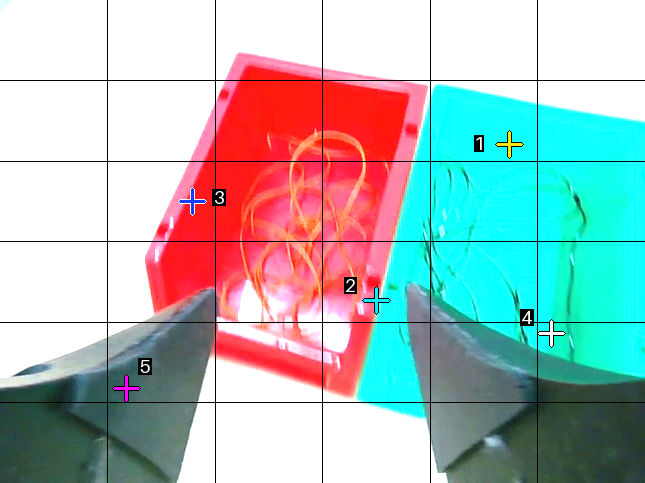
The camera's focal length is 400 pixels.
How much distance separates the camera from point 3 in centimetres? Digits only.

22.8

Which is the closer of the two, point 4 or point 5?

point 5

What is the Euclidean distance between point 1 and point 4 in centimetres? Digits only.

12.3

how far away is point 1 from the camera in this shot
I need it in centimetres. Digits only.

25.6

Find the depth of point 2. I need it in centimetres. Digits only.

19.2

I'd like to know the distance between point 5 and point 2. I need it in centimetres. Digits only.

12.8

